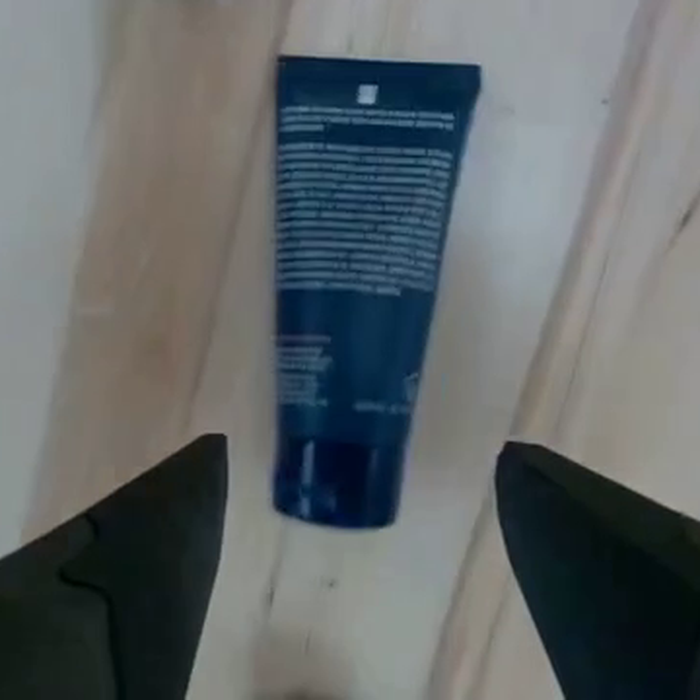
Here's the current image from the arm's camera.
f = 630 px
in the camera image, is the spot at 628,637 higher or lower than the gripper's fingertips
lower
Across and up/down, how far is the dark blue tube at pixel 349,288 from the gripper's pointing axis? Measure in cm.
0.1 left, 2.2 up
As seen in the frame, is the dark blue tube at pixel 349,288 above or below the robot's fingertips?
above
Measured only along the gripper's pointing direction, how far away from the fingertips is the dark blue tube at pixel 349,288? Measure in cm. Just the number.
3.2
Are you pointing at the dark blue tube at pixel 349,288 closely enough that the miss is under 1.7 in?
yes
